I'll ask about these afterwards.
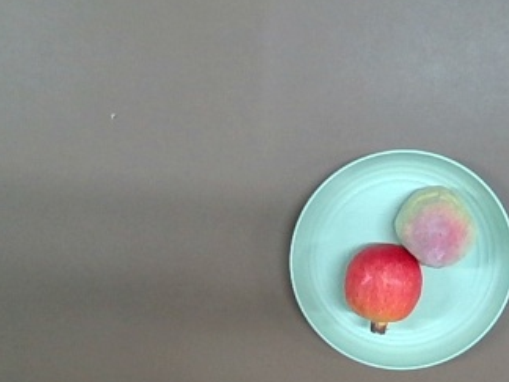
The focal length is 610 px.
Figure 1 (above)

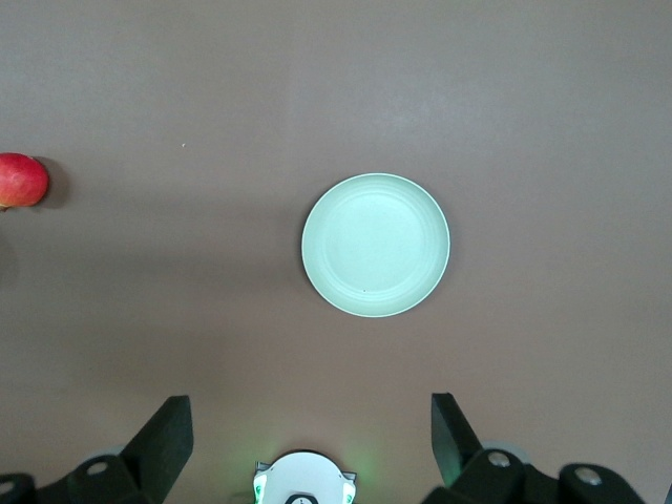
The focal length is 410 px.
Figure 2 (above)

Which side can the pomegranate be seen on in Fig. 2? left
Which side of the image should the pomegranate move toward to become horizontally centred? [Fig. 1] left
